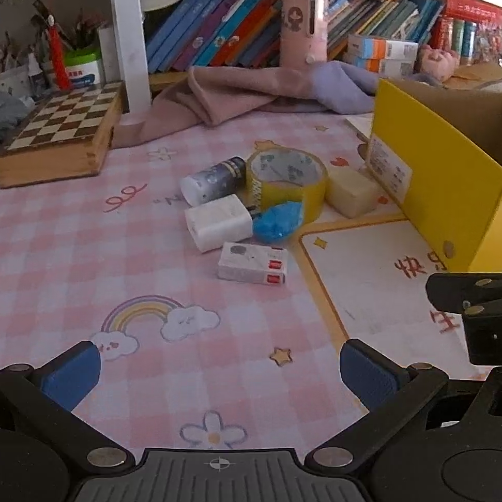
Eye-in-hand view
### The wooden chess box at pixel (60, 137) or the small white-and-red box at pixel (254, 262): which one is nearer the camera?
the small white-and-red box

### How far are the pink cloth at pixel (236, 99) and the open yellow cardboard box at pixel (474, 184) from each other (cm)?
roughly 40.3 cm

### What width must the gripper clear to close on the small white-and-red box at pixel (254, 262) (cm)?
roughly 3.5 cm

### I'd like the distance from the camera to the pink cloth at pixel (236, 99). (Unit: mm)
roughly 575 mm

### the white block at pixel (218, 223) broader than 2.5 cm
yes

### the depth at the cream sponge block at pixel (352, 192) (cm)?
roughly 37.2 cm

